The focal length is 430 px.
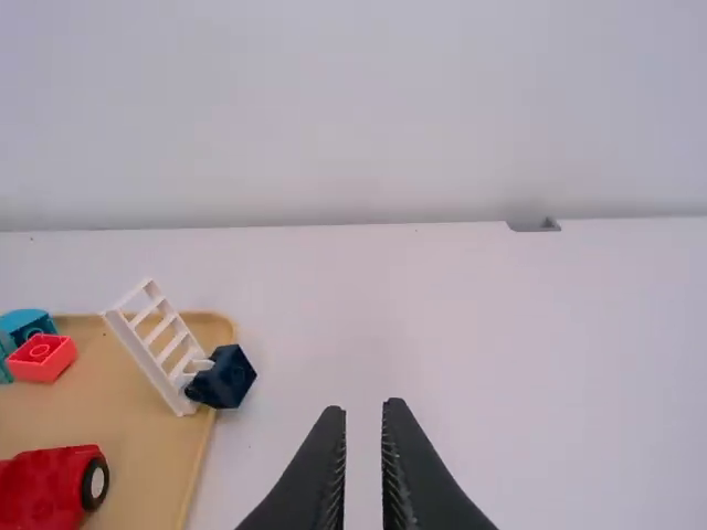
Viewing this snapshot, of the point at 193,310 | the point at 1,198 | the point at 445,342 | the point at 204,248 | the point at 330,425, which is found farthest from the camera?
the point at 1,198

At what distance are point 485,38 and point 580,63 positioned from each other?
0.390ft

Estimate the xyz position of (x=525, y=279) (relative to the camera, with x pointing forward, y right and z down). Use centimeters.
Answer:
(46.0, 17.3, 1.1)

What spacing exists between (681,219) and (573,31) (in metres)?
0.298

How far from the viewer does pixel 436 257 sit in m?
0.496

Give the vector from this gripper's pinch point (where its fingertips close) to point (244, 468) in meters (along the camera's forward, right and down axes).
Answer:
(0.187, -0.078, 0.097)

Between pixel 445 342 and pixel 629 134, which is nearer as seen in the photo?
pixel 445 342

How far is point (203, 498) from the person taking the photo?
265 millimetres

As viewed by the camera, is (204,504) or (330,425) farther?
(204,504)

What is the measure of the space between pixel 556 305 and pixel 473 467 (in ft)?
0.681

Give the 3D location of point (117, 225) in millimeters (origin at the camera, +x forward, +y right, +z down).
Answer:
(583, -334, -59)

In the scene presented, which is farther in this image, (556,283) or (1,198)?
(1,198)

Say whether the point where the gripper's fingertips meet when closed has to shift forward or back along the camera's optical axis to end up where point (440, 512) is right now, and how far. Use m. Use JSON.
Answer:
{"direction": "back", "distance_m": 0.041}

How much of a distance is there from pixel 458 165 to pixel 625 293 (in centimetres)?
24.6

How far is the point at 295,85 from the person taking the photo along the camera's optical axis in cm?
49.4

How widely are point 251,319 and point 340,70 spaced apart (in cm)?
29.7

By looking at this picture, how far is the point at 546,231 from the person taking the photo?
1.809ft

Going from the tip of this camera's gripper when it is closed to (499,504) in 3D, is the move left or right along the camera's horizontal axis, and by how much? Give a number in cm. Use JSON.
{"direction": "right", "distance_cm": 8.4}

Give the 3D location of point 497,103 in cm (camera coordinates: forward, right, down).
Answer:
(51.6, 16.2, -20.0)

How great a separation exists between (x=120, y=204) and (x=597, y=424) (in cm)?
58.7

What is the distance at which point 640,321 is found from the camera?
15.91 inches

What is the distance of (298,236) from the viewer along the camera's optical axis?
1.754ft

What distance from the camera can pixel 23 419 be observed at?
1.020 feet

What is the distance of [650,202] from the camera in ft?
1.965

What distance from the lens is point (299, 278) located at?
460 mm

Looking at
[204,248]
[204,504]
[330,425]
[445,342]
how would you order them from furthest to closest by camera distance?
[204,248] > [445,342] > [204,504] > [330,425]

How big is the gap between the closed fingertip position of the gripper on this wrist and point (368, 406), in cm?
23.8
